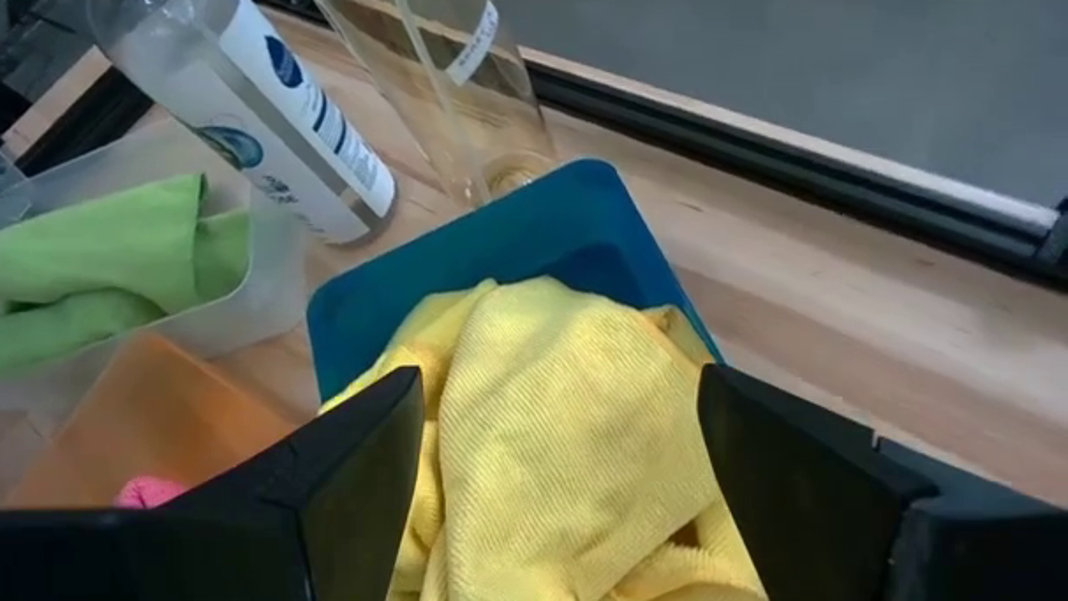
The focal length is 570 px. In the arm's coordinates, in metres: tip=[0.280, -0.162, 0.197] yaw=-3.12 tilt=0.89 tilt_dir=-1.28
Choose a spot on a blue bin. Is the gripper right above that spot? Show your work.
Blue bin: at (564, 230)
Spot straight below the gripper: (647, 497)
Error right in the image ≈ -0.038 m
Error up in the image ≈ 0.160 m
Image right, in the arm's axes = (cos(yaw), sin(yaw)) = (cos(-3.12), sin(-3.12)) = (-1.000, -0.022)
Image up, in the arm's axes = (-sin(yaw), cos(yaw)) = (0.022, -1.000)
Move = error right × image right + error up × image up = -0.038 × (-1.000, -0.022) + 0.160 × (0.022, -1.000) = (0.042, -0.159) m
New position = tip + move = (0.280, -0.162) + (0.042, -0.159) = (0.322, -0.321) m
Length of the move = √(0.042² + (-0.159)²) = 0.164 m
Lined up (within 0.02 m)? 0.164 ≥ 0.02, so no
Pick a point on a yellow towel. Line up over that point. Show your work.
Yellow towel: at (571, 517)
Spot straight below the gripper: (647, 497)
Error right in the image ≈ -0.032 m
Error up in the image ≈ -0.005 m
Image right, in the arm's axes = (cos(yaw), sin(yaw)) = (cos(-3.12), sin(-3.12)) = (-1.000, -0.022)
Image up, in the arm's axes = (-sin(yaw), cos(yaw)) = (0.022, -1.000)
Move = error right × image right + error up × image up = -0.032 × (-1.000, -0.022) + (-0.005) × (0.022, -1.000) = (0.032, 0.006) m
New position = tip + move = (0.280, -0.162) + (0.032, 0.006) = (0.312, -0.156) m
Length of the move = √(0.032² + 0.006²) = 0.033 m
Lined up to begin with (within 0.02 m)? 0.033 ≥ 0.02, so no
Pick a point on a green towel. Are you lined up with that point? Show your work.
Green towel: at (106, 265)
Spot straight below the gripper: (647, 497)
Error right in the image ≈ -0.322 m
Error up in the image ≈ 0.149 m
Image right, in the arm's axes = (cos(yaw), sin(yaw)) = (cos(-3.12), sin(-3.12)) = (-1.000, -0.022)
Image up, in the arm's axes = (-sin(yaw), cos(yaw)) = (0.022, -1.000)
Move = error right × image right + error up × image up = -0.322 × (-1.000, -0.022) + 0.149 × (0.022, -1.000) = (0.325, -0.142) m
New position = tip + move = (0.280, -0.162) + (0.325, -0.142) = (0.605, -0.304) m
Length of the move = √(0.325² + (-0.142)²) = 0.355 m
Lined up (within 0.02 m)? 0.355 ≥ 0.02, so no
